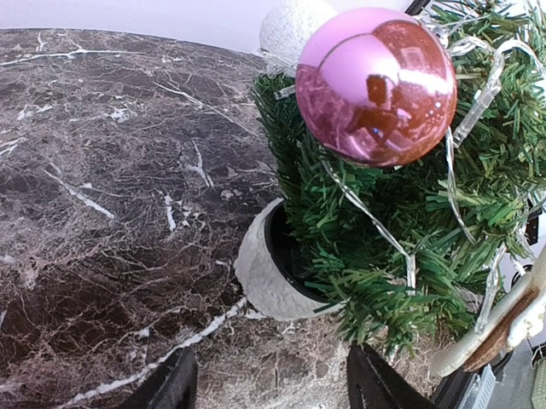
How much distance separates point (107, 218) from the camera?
225 millimetres

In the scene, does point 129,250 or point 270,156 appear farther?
point 270,156

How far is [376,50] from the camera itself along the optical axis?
5.9 cm

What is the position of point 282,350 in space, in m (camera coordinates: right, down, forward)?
(0.015, 0.126, 0.233)

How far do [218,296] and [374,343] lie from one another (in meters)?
0.182

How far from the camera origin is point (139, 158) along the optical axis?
280mm

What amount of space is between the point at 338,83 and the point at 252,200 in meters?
0.264

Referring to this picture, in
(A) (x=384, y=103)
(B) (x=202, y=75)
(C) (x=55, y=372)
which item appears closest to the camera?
(A) (x=384, y=103)

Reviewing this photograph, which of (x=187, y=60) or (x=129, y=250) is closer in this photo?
(x=129, y=250)

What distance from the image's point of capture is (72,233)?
20.0 centimetres

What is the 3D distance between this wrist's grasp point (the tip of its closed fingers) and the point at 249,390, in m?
0.140

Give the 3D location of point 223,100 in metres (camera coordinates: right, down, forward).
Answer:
(-0.063, -0.159, 0.421)

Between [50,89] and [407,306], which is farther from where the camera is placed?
[50,89]

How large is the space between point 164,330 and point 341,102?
7.89 inches

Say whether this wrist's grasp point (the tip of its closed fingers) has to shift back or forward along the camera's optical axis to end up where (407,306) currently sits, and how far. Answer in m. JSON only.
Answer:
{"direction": "forward", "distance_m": 0.021}

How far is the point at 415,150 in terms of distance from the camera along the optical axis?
0.068m

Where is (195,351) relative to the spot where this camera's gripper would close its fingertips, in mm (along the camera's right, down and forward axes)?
(-55, 56, 106)

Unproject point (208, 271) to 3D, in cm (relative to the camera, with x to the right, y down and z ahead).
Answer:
(-5.0, 5.7, 24.7)

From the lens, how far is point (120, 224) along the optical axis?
22.9 centimetres

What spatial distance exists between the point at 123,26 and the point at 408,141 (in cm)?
57.1

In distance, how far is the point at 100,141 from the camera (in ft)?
0.872

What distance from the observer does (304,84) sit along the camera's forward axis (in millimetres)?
68

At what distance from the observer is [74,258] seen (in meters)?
0.191

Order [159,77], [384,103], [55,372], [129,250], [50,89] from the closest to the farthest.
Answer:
1. [384,103]
2. [55,372]
3. [129,250]
4. [50,89]
5. [159,77]

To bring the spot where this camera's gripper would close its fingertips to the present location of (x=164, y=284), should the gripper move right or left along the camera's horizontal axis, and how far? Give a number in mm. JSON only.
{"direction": "left", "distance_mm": 84}

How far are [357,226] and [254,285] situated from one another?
0.405ft
